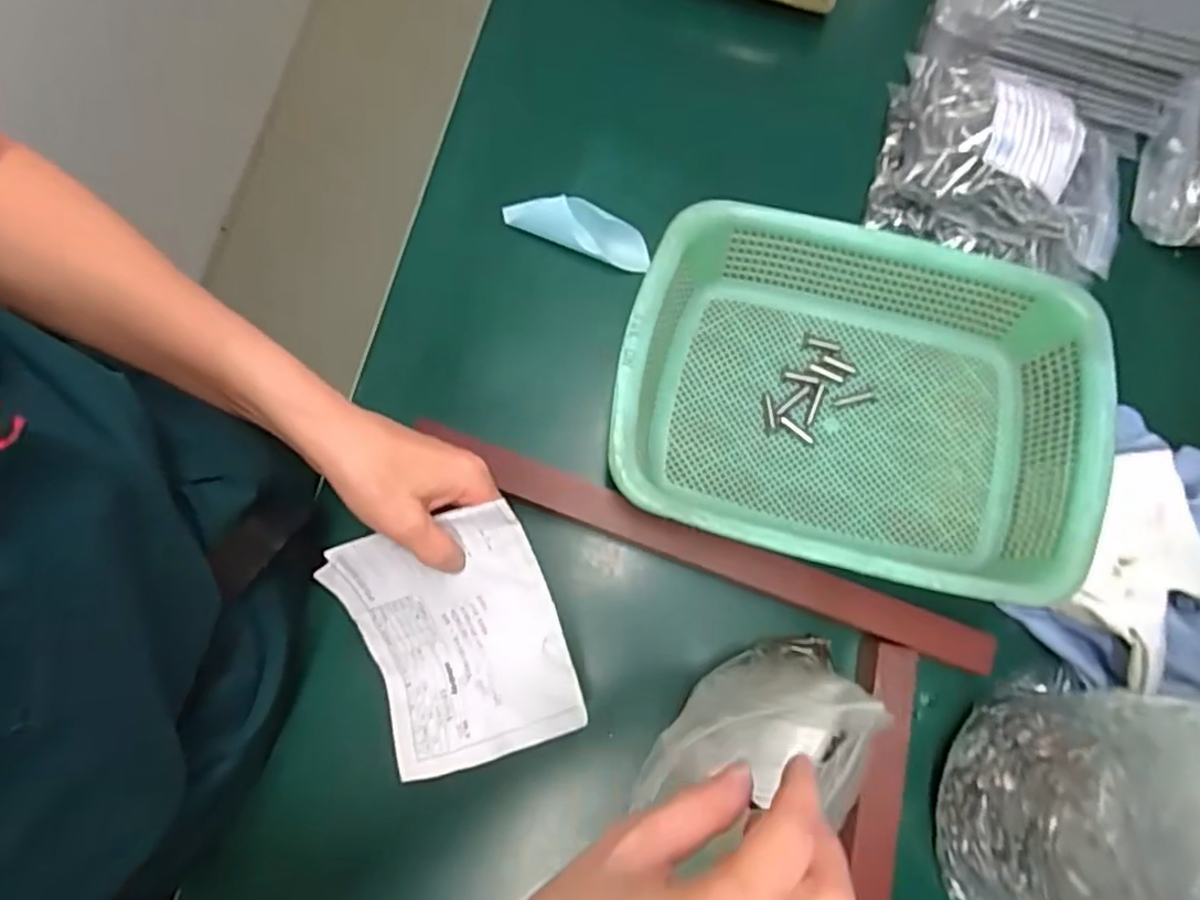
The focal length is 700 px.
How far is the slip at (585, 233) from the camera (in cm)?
51.7
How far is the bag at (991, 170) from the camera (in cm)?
50.3
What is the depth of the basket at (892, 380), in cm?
46.8
